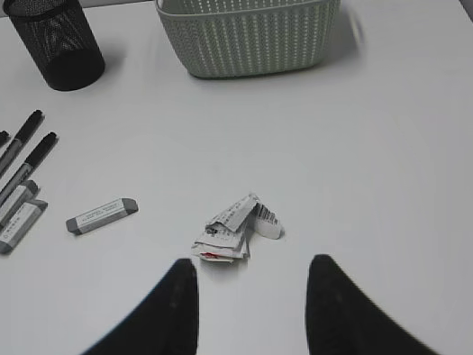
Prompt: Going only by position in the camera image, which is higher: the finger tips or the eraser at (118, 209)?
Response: In the camera image, the eraser at (118, 209) appears higher than the finger tips.

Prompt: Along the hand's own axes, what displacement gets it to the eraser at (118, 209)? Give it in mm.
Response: The TCP reaches the eraser at (118, 209) after a tool-frame translation of 115 millimeters left, 97 millimeters down and 258 millimeters forward.

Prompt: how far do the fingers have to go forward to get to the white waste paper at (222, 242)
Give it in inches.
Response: The white waste paper at (222, 242) is 8.5 inches ahead.

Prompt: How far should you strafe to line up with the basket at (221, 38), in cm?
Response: Just about 2.5 centimeters left.

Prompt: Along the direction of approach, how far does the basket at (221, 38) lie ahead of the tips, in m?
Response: Approx. 0.384 meters.

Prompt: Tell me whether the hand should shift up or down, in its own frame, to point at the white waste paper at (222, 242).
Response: In gripper coordinates, pointing straight at the white waste paper at (222, 242) requires the gripper to move down.

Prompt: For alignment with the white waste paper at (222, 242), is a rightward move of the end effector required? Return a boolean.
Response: False

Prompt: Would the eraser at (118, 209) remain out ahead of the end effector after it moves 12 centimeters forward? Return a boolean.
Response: True

